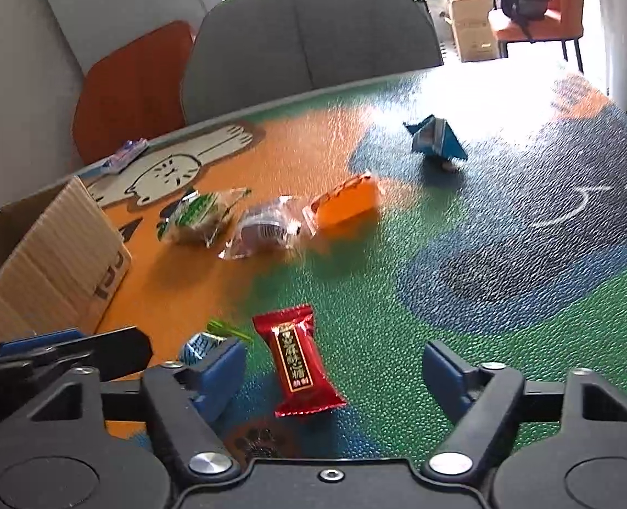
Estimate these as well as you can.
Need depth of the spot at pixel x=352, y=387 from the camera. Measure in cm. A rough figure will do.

20

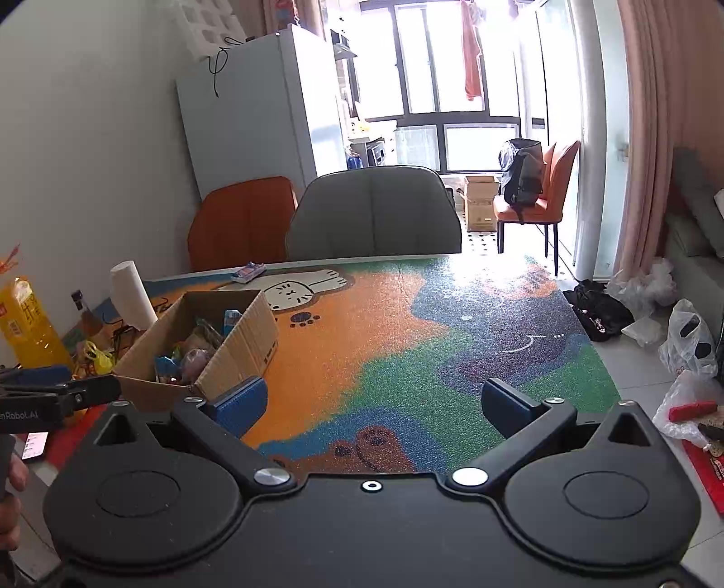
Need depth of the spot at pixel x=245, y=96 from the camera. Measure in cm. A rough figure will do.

95

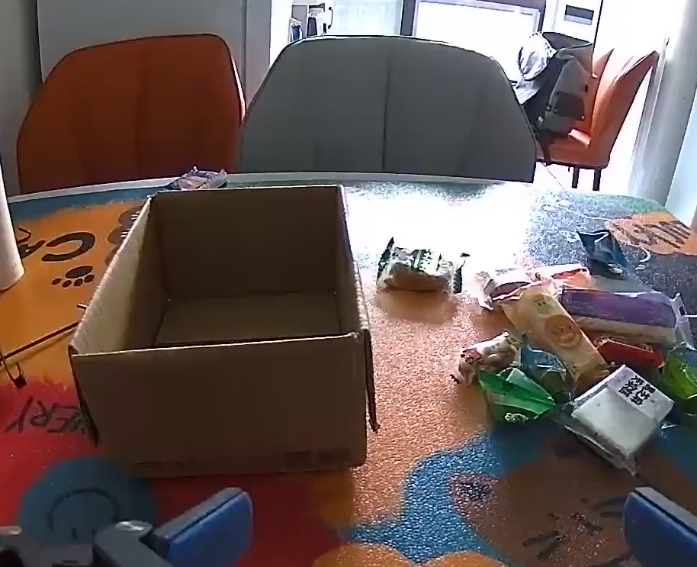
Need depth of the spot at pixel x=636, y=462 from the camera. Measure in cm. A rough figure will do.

32

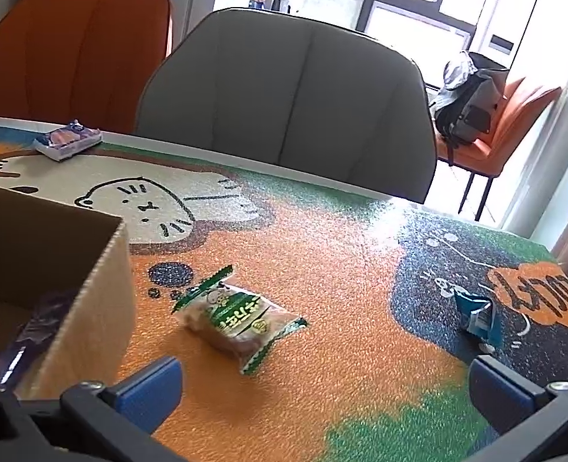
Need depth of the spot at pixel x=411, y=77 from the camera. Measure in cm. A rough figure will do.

64

